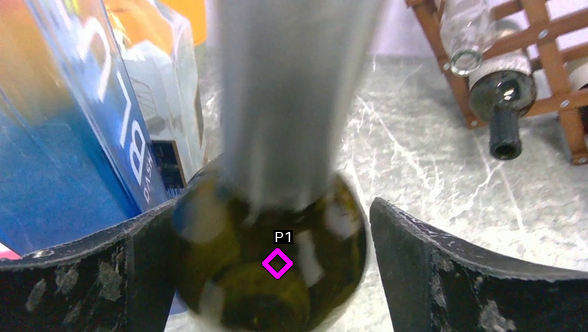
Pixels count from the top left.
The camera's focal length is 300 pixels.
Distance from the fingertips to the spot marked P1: 5.6 cm.
